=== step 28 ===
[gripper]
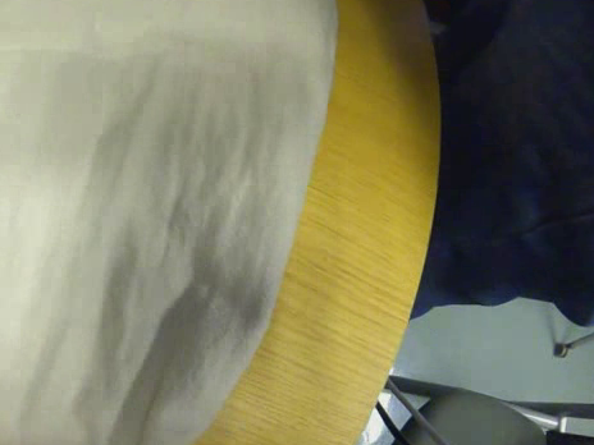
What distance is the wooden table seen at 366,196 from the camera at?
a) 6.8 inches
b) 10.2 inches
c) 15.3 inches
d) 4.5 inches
a) 6.8 inches
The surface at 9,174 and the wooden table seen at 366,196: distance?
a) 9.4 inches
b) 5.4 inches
b) 5.4 inches
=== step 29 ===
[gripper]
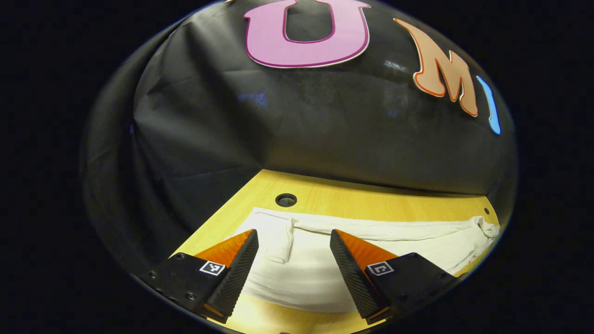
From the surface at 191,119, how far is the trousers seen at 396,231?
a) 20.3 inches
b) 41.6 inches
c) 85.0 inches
a) 20.3 inches
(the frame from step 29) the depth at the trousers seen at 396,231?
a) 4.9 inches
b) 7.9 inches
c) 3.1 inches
b) 7.9 inches
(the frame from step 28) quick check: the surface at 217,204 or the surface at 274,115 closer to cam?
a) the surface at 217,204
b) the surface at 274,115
a) the surface at 217,204
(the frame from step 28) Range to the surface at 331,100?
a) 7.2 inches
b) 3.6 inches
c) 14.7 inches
a) 7.2 inches
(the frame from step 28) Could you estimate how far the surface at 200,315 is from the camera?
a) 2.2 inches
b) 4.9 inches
b) 4.9 inches
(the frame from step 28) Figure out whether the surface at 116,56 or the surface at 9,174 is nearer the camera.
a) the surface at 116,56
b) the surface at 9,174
b) the surface at 9,174
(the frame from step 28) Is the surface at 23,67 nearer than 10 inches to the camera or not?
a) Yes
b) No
a) Yes
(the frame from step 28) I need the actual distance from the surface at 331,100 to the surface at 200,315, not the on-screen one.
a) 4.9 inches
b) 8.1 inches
a) 4.9 inches
